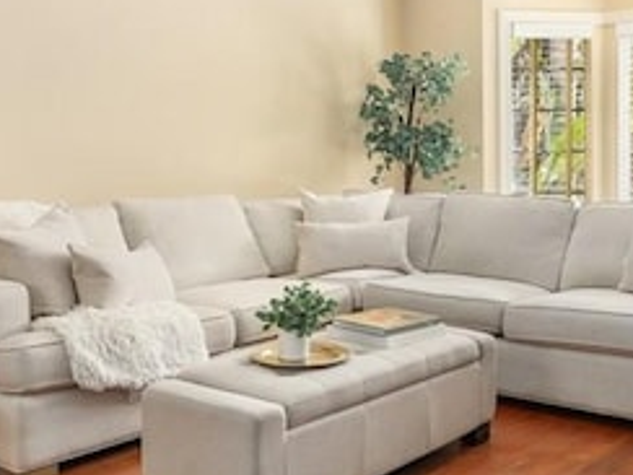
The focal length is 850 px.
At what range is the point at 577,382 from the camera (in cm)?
376

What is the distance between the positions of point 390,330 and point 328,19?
10.5 feet

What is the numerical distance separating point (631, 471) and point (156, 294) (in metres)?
2.05

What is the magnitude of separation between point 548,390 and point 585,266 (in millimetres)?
715

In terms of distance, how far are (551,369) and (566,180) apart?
8.59ft

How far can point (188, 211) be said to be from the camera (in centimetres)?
458

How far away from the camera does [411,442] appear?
3.08m

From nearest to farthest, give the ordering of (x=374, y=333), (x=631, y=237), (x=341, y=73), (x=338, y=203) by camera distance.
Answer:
1. (x=374, y=333)
2. (x=631, y=237)
3. (x=338, y=203)
4. (x=341, y=73)

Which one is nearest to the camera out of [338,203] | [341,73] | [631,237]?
[631,237]

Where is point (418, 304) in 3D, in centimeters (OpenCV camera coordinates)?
(52, 33, 431)

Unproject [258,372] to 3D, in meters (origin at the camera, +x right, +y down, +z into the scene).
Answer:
(-0.18, 0.43, 2.87)

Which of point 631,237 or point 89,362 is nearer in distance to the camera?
point 89,362

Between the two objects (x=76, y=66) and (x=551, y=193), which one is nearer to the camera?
(x=76, y=66)

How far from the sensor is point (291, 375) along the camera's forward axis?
2838mm

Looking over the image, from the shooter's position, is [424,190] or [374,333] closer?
[374,333]

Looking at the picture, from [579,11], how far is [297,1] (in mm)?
2080

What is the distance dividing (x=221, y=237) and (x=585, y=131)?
2943 mm

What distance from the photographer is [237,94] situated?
533 cm

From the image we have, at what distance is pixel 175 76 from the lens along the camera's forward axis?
4.98 metres

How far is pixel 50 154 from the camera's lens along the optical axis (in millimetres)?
4430

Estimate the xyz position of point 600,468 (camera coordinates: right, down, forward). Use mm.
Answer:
(1074, 859, 3229)

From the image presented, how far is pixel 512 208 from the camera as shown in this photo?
468 centimetres

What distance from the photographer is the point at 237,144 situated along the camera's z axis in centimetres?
538
